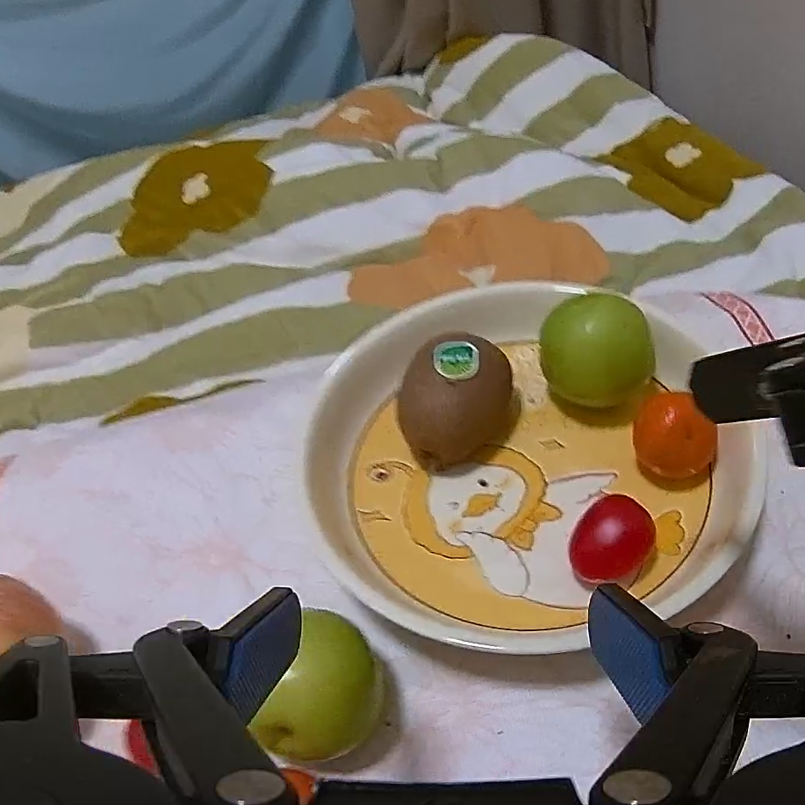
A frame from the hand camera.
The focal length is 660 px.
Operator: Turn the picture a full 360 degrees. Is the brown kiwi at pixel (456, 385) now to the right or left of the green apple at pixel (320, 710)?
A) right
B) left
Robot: A
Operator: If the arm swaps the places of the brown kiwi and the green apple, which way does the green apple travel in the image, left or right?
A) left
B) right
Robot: B
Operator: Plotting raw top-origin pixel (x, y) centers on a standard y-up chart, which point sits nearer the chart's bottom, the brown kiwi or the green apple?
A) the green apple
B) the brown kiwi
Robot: B
